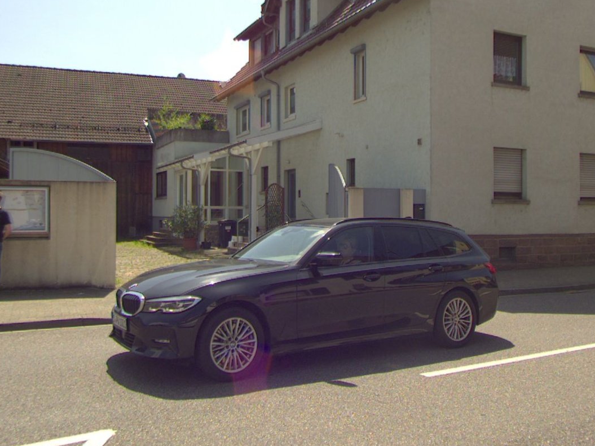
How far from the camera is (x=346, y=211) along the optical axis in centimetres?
1279

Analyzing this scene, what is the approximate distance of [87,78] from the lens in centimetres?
3265

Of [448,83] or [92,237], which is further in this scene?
[448,83]

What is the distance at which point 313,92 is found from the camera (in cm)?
1851

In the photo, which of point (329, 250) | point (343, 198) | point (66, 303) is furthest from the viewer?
point (343, 198)

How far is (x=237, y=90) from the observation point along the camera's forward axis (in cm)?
2463

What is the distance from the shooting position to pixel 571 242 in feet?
53.0

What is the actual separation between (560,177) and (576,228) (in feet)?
4.92

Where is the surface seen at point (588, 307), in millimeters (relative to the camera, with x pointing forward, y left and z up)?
(9292, -4653, -1299)

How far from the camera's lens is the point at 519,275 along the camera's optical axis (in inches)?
530

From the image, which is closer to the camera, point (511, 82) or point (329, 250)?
point (329, 250)

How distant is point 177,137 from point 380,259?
19.9m

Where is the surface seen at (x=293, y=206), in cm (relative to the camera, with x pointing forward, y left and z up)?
(1986, 17, 58)

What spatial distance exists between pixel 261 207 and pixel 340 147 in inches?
186

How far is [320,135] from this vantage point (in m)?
18.2

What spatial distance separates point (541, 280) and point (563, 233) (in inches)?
158

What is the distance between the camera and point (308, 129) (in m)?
18.9

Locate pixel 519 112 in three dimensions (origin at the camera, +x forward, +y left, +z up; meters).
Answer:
(15.11, -5.86, 2.84)

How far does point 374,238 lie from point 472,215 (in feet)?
28.6

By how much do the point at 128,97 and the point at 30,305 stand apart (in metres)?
25.4

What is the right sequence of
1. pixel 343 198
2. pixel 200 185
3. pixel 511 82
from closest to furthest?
pixel 343 198
pixel 511 82
pixel 200 185

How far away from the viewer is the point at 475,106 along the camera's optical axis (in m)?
14.4

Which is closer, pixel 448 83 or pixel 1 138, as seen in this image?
pixel 448 83
